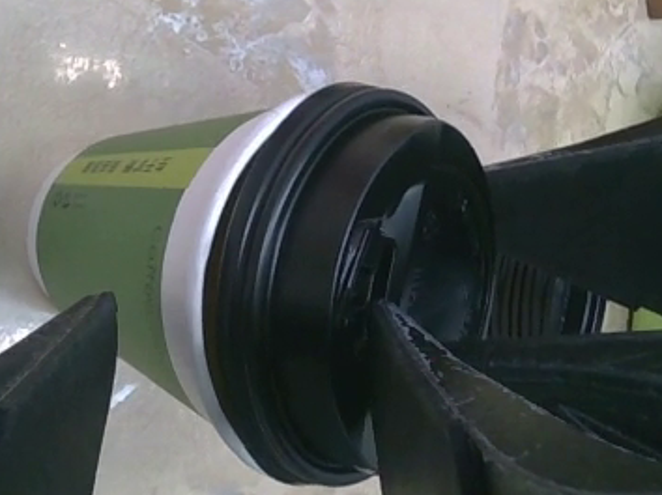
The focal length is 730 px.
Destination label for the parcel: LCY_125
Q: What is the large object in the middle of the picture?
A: It is a disposable paper cup with a black plastic lid.
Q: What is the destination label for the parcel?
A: The destination label is LCY_125.
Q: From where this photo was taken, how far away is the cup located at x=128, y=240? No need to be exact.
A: Maybe 161 mm.
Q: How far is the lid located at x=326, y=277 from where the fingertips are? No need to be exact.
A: About 26 mm.
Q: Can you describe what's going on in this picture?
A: A green and white paper cup with a black plastic lid lies on its side on a pale, mottled surface. Black gripper fingers reach in from the left and right edges, and one of them is in front of the lid. Behind the fingers on the right, part of another black ridged object can be seen.
